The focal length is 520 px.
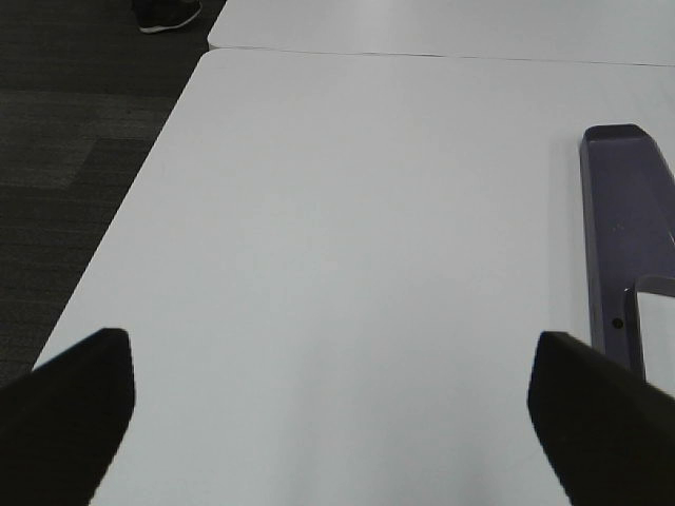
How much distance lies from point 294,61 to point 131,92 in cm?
138.0

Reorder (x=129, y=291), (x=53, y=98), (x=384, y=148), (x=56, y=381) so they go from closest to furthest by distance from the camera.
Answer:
(x=56, y=381) → (x=129, y=291) → (x=384, y=148) → (x=53, y=98)

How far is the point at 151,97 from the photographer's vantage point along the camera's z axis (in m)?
1.813

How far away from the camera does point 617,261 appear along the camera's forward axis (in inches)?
17.58

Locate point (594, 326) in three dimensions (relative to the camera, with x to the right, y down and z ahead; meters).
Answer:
(0.200, 0.074, 0.405)

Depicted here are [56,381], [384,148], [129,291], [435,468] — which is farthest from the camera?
[384,148]

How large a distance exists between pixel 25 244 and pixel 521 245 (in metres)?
1.363

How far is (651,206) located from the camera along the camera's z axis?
0.485 metres

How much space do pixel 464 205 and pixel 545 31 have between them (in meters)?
0.345

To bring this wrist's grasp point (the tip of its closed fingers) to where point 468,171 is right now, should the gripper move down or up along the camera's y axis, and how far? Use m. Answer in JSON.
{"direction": "up", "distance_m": 0.091}

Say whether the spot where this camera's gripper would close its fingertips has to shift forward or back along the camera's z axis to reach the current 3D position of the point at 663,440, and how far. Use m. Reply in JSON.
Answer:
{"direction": "back", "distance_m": 0.043}

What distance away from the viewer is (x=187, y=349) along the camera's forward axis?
0.400m

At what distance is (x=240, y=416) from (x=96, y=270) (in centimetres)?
18.9

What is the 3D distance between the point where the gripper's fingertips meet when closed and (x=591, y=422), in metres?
0.053

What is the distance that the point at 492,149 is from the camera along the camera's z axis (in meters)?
0.542

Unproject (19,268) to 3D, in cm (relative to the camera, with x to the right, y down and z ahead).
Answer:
(-81.0, 9.8, 134.8)

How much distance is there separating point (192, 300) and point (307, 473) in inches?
6.53

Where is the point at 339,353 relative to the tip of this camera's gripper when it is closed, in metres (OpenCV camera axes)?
(0.003, 0.062, 0.275)

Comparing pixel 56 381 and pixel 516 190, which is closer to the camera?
pixel 56 381

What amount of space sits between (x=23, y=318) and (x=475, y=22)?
118.2 cm

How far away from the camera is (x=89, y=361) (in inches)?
3.89

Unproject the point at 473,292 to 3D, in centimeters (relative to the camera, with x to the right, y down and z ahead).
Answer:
(11.3, 5.1, 42.8)

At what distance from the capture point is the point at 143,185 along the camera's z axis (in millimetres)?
517

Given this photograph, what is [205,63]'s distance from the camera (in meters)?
0.656

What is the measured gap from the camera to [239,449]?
35.2cm

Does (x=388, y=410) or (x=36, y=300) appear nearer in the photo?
(x=388, y=410)

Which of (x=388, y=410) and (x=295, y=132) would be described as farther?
(x=295, y=132)
